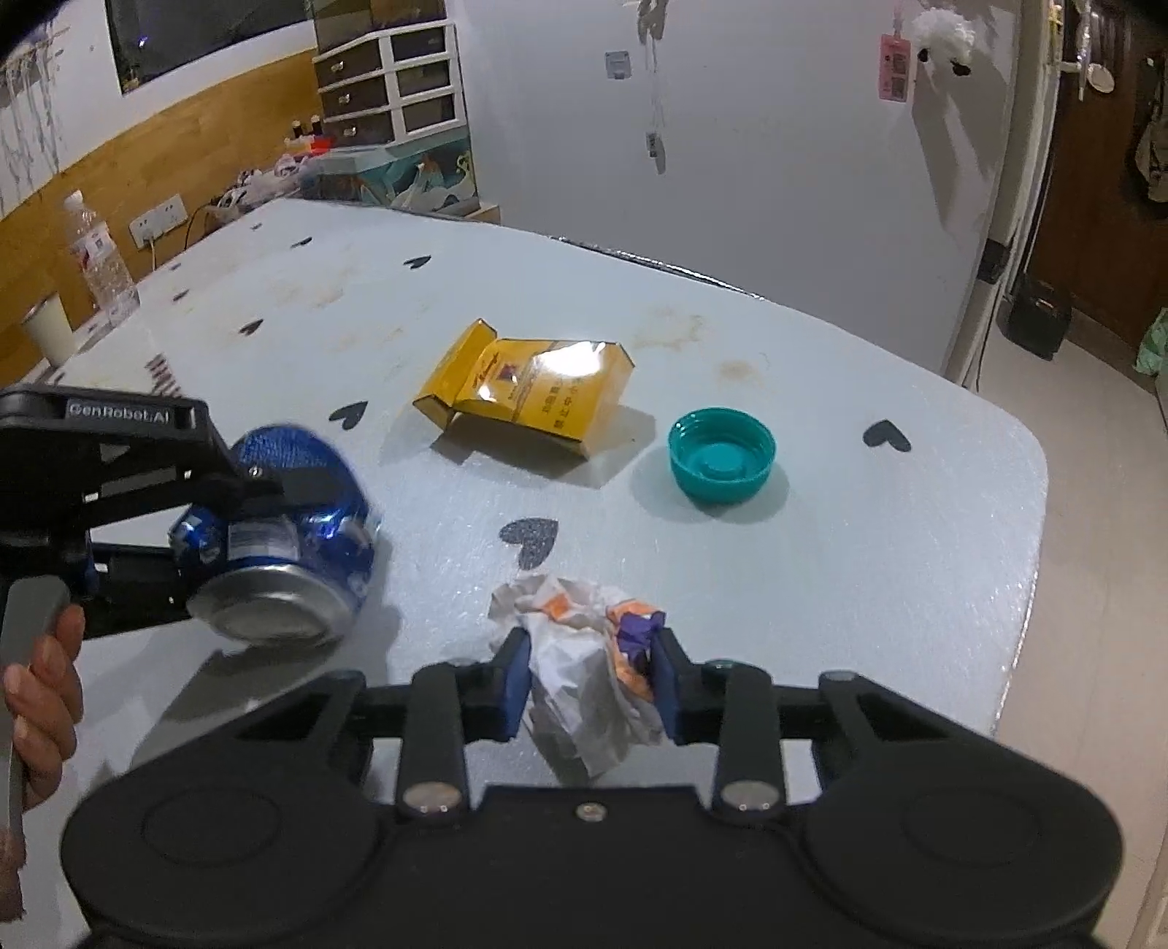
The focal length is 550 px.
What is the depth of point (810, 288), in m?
0.843
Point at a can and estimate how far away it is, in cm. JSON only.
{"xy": [282, 578], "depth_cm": 16.9}
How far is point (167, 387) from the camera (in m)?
0.382
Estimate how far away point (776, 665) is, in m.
0.193
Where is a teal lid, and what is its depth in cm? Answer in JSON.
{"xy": [720, 450], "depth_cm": 25.8}
